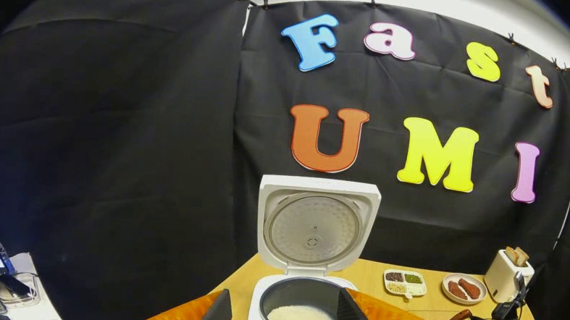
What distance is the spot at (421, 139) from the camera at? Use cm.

78.1 cm.

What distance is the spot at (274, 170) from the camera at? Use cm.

96.6 cm.

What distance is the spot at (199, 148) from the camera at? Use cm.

83.4 cm.

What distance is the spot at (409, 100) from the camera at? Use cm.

79.4 cm.

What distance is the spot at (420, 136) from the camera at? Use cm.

78.2 cm.

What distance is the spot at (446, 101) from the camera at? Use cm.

73.9 cm.

